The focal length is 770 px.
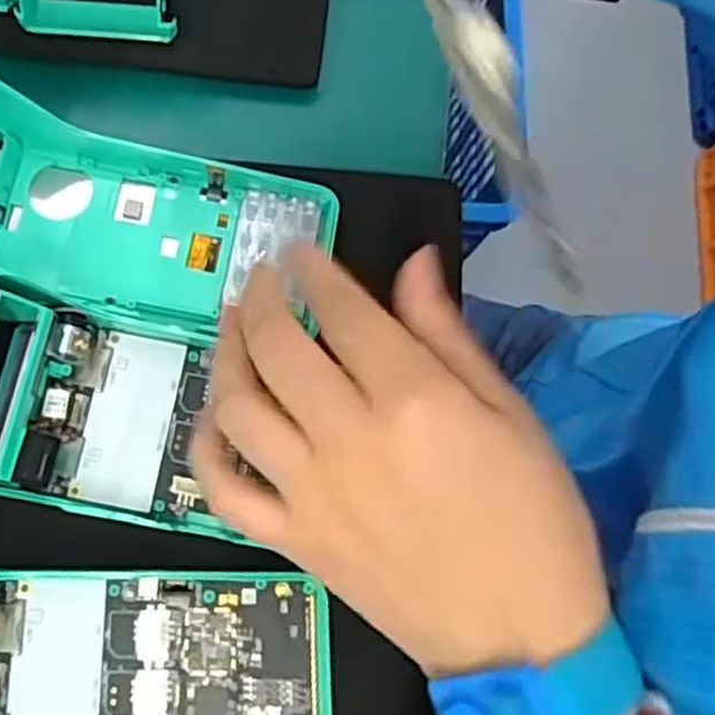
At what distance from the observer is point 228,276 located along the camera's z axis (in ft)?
1.071

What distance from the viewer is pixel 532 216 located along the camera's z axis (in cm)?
55.2

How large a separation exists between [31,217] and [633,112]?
390 millimetres

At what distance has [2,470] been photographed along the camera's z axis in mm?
256

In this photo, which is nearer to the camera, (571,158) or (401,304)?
(401,304)

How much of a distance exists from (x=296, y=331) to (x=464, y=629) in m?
0.101

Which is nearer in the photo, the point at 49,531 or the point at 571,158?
the point at 49,531

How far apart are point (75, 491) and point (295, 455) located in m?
0.105

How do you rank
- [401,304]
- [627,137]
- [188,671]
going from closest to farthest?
[401,304], [188,671], [627,137]

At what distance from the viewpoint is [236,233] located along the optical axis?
0.332 m

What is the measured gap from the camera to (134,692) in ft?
0.927

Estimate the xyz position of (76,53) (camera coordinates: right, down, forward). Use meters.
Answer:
(-0.134, -0.144, 0.337)

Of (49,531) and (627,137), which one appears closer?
(49,531)

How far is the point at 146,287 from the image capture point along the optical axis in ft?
1.048

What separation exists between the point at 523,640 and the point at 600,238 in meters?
0.377

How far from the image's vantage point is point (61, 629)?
284 mm

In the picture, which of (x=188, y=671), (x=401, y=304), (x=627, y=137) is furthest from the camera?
(x=627, y=137)

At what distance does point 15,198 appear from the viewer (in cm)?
31.9

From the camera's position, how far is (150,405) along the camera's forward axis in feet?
0.999

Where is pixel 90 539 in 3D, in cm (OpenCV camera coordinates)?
(-10.7, 7.0, 30.2)

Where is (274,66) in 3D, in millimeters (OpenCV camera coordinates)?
(-41, -141, 355)

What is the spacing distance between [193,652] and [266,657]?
2.7cm

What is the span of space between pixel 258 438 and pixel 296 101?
0.198 m
